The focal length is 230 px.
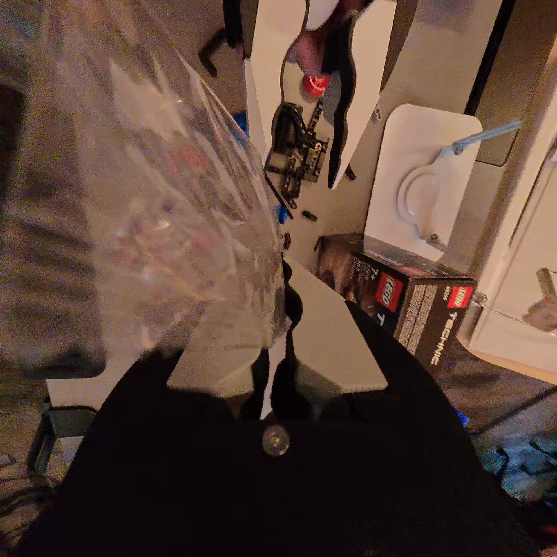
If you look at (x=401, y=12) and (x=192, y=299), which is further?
(x=401, y=12)

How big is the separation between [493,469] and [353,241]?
12.119 ft

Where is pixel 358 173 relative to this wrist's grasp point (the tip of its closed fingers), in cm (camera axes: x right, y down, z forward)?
(11.5, -13.7, 18.8)

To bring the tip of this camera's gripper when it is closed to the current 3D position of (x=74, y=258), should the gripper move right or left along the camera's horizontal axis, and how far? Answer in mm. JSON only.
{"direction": "left", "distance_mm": 36}

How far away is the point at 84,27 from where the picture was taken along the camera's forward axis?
0.118ft

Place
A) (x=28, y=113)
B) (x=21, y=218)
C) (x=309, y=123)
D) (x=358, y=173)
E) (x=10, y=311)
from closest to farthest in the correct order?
1. (x=21, y=218)
2. (x=28, y=113)
3. (x=10, y=311)
4. (x=309, y=123)
5. (x=358, y=173)

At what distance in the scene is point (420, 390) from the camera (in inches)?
2.49

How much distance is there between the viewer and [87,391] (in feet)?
1.24

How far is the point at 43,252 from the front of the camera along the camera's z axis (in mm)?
39

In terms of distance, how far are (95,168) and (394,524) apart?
7.8cm

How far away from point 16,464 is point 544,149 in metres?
2.18

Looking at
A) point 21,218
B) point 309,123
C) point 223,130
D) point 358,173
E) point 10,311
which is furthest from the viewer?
point 358,173

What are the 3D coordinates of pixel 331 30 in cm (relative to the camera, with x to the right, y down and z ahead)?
(3.4, -15.7, 14.8)

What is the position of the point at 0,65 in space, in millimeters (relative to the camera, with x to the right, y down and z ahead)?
(-186, -142, 156)

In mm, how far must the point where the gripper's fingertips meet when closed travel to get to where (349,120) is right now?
101

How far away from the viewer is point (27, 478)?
49.98 inches

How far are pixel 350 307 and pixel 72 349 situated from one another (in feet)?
1.29

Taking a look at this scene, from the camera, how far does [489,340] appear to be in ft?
0.81

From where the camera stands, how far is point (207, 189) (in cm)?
6.9

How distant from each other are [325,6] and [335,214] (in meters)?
0.23

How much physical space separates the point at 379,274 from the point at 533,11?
0.43 m

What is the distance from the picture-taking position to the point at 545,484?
2.66 m

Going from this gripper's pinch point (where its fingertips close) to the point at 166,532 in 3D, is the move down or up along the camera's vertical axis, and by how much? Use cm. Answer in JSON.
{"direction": "down", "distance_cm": 5.6}

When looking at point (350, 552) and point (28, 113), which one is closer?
point (350, 552)

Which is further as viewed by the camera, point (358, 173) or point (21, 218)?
point (358, 173)

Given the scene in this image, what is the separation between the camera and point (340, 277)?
30.4 cm

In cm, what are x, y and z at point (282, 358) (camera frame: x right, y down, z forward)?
(0.7, 15.0, 43.8)
